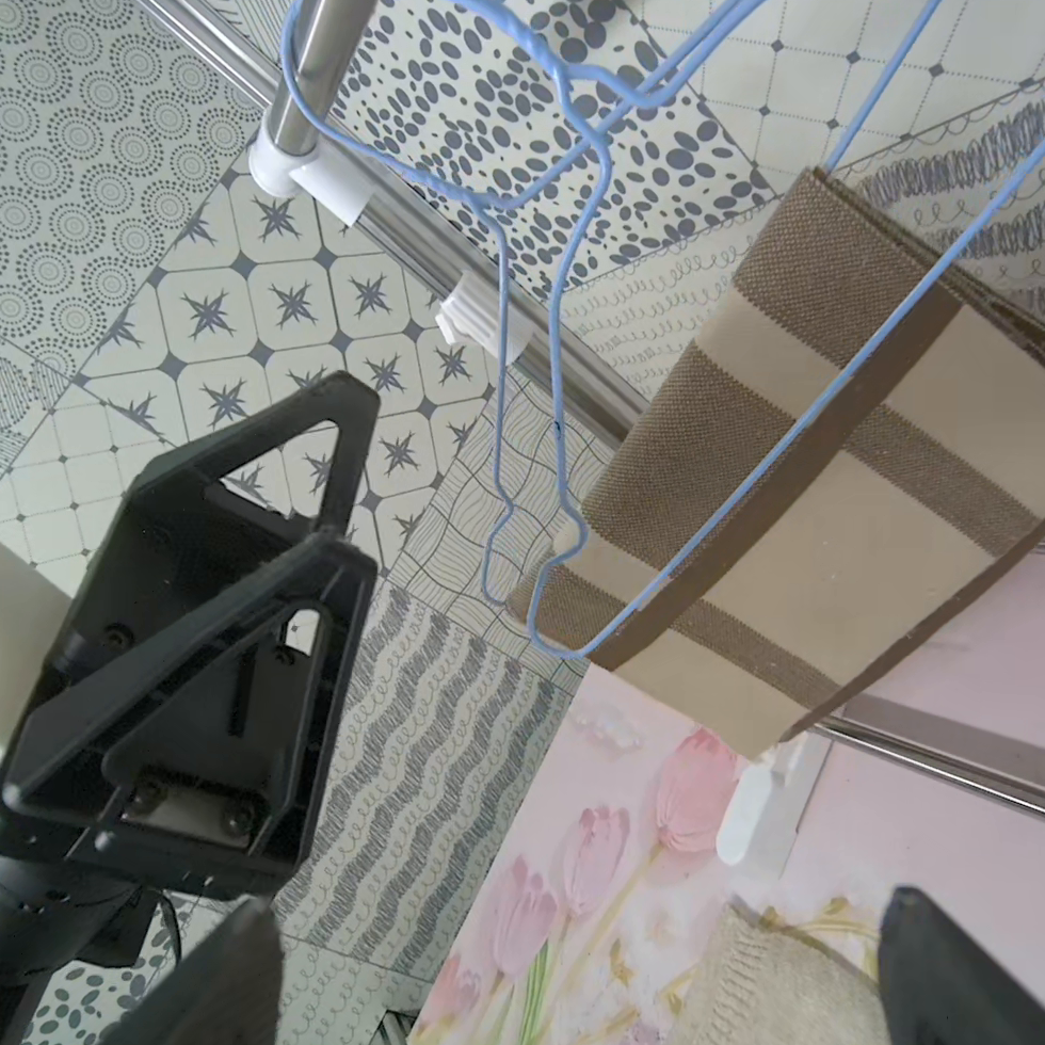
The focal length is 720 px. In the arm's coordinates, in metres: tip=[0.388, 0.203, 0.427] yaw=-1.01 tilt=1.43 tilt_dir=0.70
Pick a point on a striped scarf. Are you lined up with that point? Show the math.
Striped scarf: at (888, 521)
Going straight down, the gripper lands: right of the picture
Gap right in the picture ≈ 0.020 m (measured parallel to the ground, though from here the point appears left of the landing spot)
Gap up in the picture ≈ 0.277 m
Picture right, in the arm's axes = (cos(yaw), sin(yaw)) = (cos(-1.01), sin(-1.01)) = (0.532, -0.847)
Picture up, in the arm's axes = (-sin(yaw), cos(yaw)) = (0.847, 0.532)
Move = gap right × picture right + gap up × picture up = 0.020 × (0.532, -0.847) + 0.277 × (0.847, 0.532) = (0.245, 0.130) m
New position = tip + move = (0.388, 0.203) + (0.245, 0.130) = (0.633, 0.333) m
Distance to move = √(0.245² + 0.130²) = 0.277 m
Lined up (within 0.02 m)? 0.277 ≥ 0.02, so no
